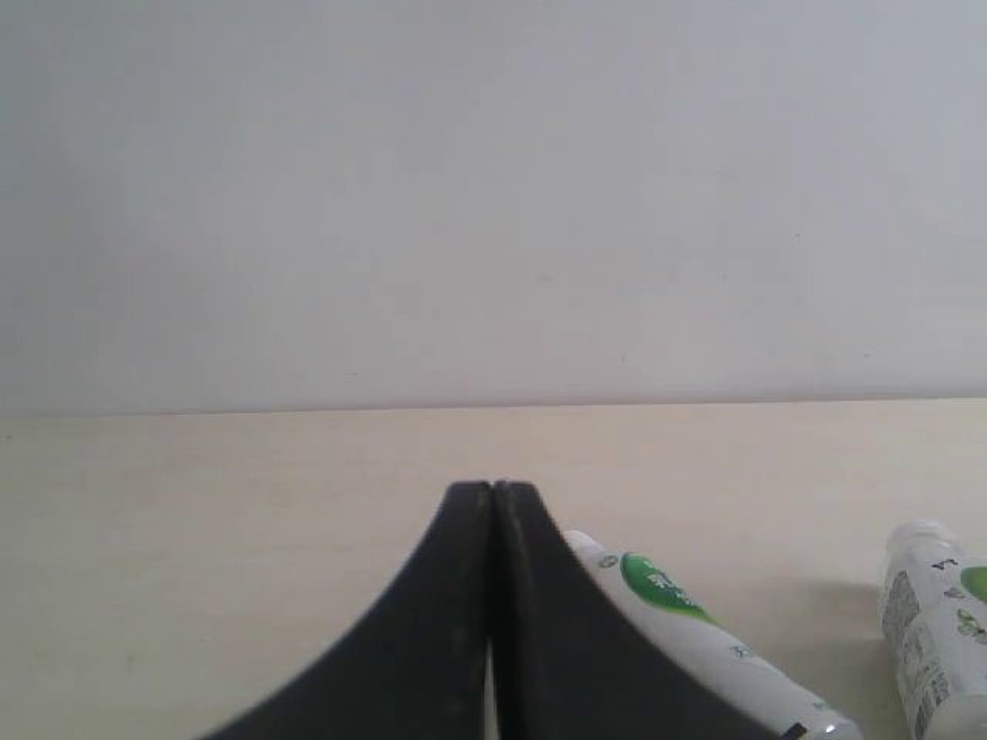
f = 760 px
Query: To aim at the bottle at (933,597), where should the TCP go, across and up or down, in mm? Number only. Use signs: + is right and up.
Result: 217, -182
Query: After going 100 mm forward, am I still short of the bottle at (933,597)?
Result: Yes.
